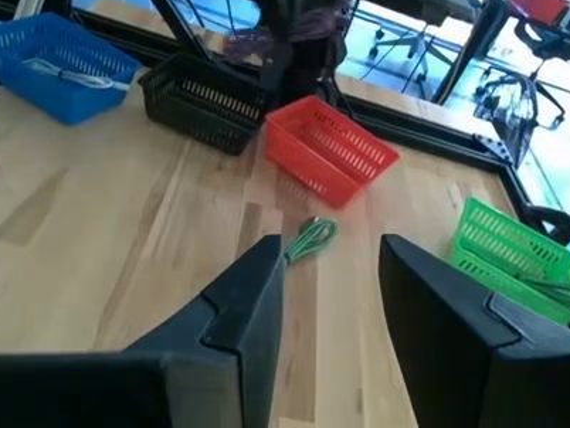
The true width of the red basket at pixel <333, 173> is sixteen centimetres.
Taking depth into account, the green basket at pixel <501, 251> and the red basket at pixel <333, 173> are twenty-five centimetres apart.
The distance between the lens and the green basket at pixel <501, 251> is fifty-nine centimetres.
